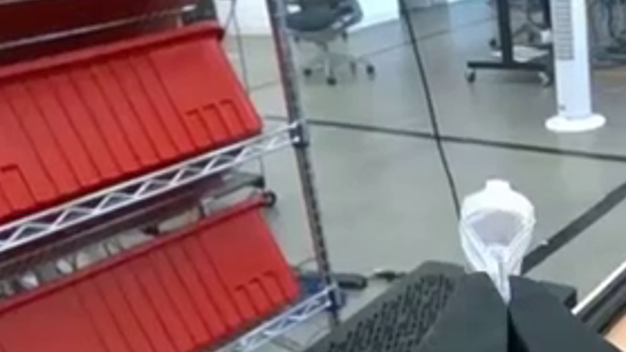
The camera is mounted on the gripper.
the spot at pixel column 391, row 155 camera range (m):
3.54
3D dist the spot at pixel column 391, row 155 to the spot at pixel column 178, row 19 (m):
2.29
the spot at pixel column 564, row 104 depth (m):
3.43
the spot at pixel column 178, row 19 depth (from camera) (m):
1.35
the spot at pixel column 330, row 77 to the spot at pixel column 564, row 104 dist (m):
2.12
